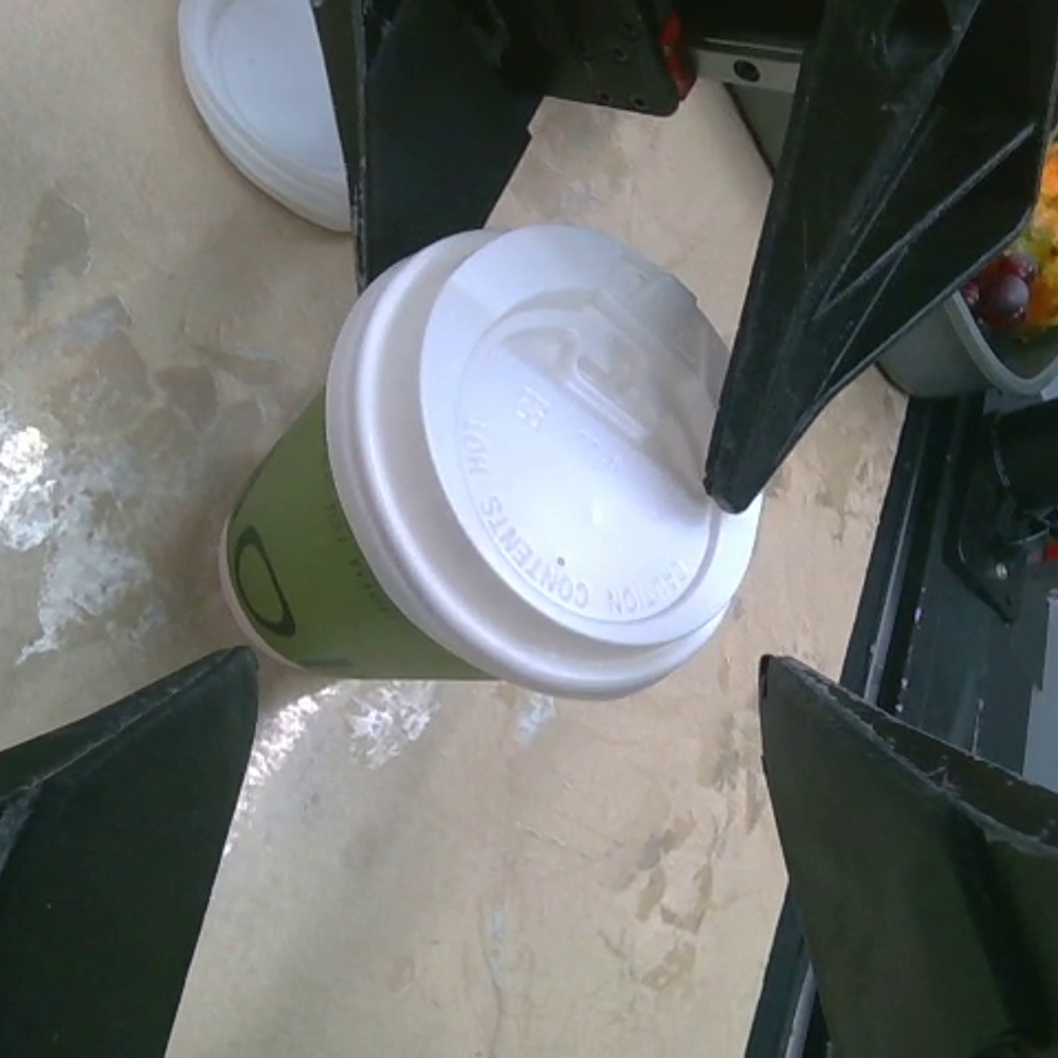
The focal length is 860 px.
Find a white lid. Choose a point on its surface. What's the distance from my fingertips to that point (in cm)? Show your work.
Where the fingertips would meet: at (504, 678), depth ≈ 14.8 cm
White lid: at (525, 375), depth ≈ 14.3 cm
Ahead = object depth - fingertip depth = 14.3 - 14.8 = -0.5 cm
Right of the fingertips ≈ 0.4 cm
Down from the fingertips ≈ -5.1 cm
Straight-line distance = sqrt(ahead^2 + right^2 + down^2) = sqrt((-0.5)^2 + 0.4^2 + (-5.1)^2) = 5.1 cm
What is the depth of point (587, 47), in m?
0.187
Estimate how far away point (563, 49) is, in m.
0.191
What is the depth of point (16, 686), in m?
0.191
